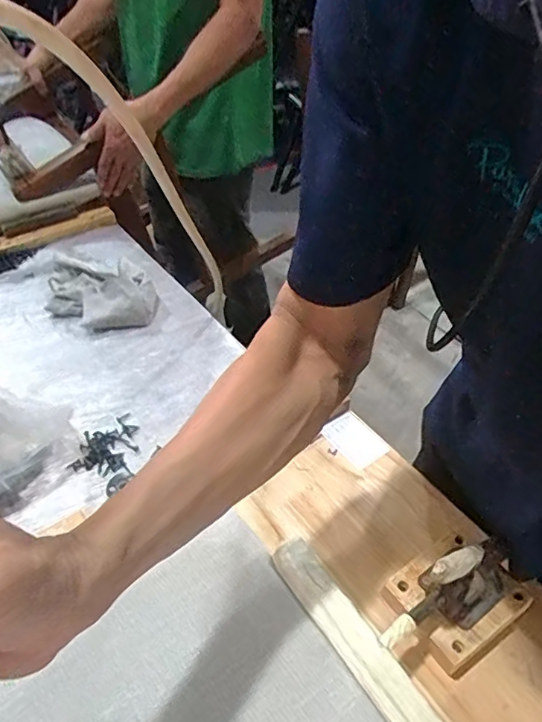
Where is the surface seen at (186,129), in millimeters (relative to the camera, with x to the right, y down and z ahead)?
(-163, -448, 1053)

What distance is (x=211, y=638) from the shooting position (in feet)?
1.353

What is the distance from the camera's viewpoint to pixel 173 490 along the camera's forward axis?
0.290 m

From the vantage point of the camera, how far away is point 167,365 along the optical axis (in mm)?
752

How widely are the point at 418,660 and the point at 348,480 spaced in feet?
0.609

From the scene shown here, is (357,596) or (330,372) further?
(357,596)

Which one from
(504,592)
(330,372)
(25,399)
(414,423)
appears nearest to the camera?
(330,372)

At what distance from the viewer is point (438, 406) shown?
1.842ft

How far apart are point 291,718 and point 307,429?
0.654ft

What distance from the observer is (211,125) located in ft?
3.653

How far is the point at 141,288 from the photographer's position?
32.07 inches

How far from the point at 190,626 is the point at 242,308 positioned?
1113 millimetres

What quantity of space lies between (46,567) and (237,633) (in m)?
0.237

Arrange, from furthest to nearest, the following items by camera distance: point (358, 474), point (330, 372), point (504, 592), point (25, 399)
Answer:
point (25, 399) → point (358, 474) → point (504, 592) → point (330, 372)

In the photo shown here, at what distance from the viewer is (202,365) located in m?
0.752

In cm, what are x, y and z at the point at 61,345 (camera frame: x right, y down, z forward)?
(-29.7, -2.2, 77.0)

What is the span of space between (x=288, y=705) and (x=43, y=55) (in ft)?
4.103

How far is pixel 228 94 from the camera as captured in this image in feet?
3.646

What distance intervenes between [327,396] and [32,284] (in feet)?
2.165

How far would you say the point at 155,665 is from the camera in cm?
39.9

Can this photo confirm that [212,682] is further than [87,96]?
No

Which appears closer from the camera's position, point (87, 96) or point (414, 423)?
point (414, 423)

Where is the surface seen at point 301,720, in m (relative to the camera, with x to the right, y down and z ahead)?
(0.021, 0.245, 0.371)
